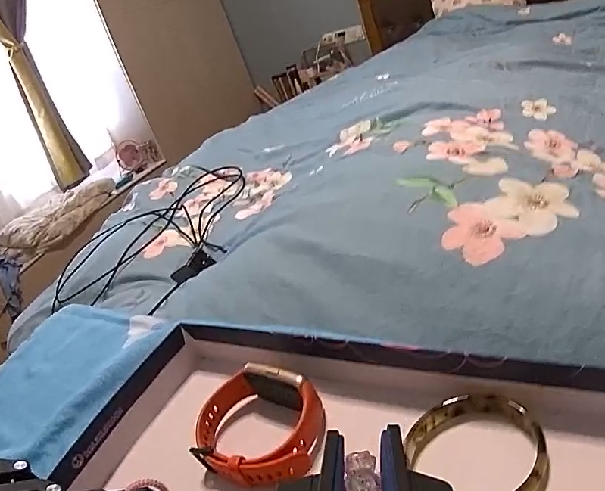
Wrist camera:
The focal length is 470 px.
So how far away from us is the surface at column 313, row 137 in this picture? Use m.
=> Somewhere near 0.996 m.
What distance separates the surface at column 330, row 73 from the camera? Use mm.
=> I'd estimate 2397 mm.
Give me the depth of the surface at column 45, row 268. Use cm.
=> The depth is 195.0 cm.
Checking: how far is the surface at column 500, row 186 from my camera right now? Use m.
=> Estimated at 0.455 m.
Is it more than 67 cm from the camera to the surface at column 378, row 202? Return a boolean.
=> false
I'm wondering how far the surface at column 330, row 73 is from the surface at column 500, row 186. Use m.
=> I get 2.131 m.
